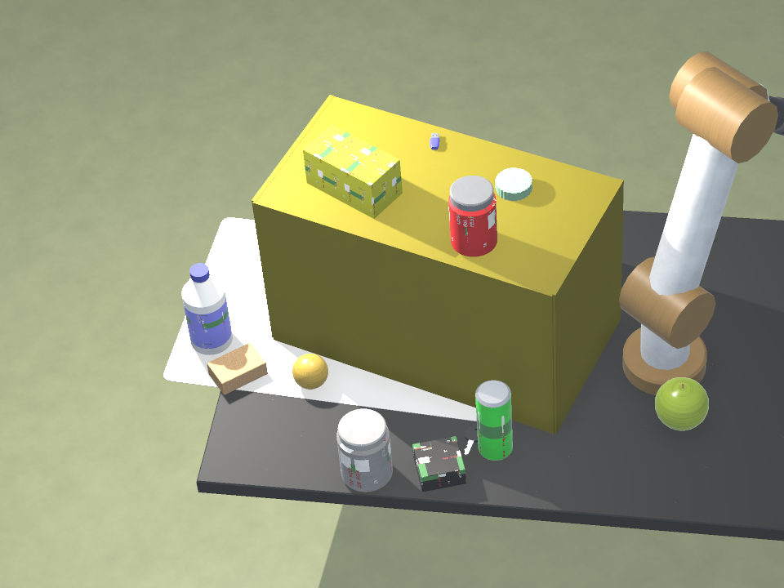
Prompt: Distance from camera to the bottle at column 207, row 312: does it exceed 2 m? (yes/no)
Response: yes

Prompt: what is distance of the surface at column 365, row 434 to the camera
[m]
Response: 3.28 m

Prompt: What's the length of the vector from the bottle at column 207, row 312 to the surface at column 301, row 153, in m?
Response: 0.30 m

